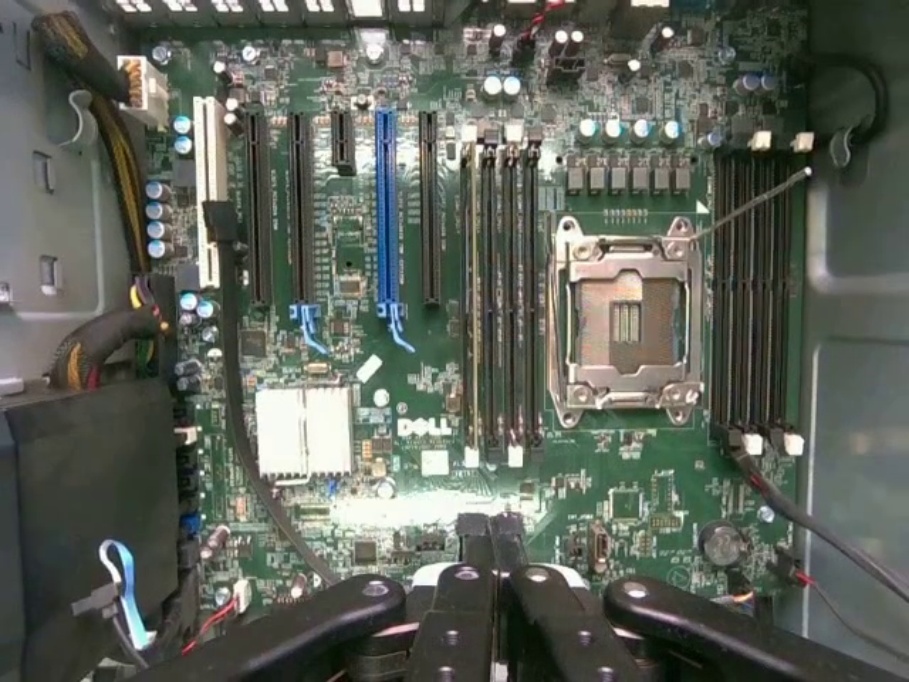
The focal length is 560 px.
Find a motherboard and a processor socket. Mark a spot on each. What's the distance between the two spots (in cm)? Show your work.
Motherboard: pixel (497, 323), depth ≈ 27.3 cm
Processor socket: pixel (627, 294), depth ≈ 27.3 cm
Offset in the image plane ≈ 6.5 cm
Depth offset = 27.3 - 27.3 = 0.0 cm
Distance = √(offset in the image plane² + depth offset²) = √(6.5² + 0.0²) = 6.5 cm
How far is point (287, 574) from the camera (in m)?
0.28
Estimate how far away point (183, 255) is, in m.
0.27
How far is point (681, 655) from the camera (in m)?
0.09
